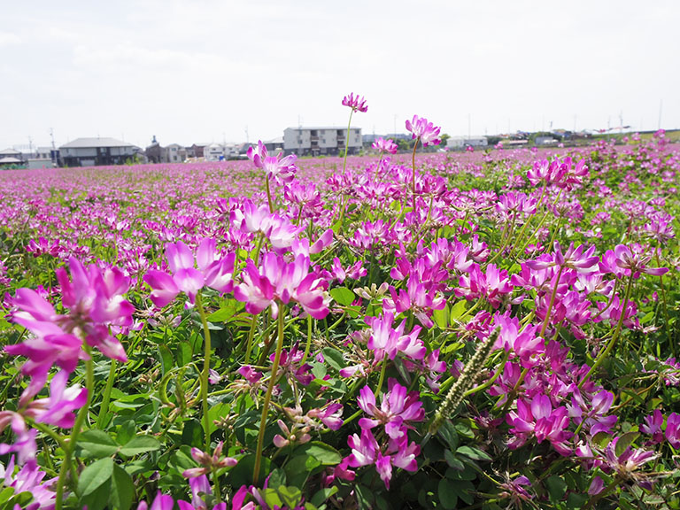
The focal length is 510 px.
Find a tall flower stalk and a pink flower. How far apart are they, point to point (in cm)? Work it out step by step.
Tall flower stalk: at (268, 395), depth ≈ 21.0 cm
Pink flower: at (282, 286), depth ≈ 20.9 cm
Offset across the image ≈ 4.5 cm
Depth offset = 21.0 − 20.9 = 0.1 cm
Total distance = √(offset across the image² + depth offset²) = √(4.5² + 0.1²) = 4.5 cm
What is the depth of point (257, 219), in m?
0.217
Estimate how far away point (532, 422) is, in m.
0.217
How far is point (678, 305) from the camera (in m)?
0.246
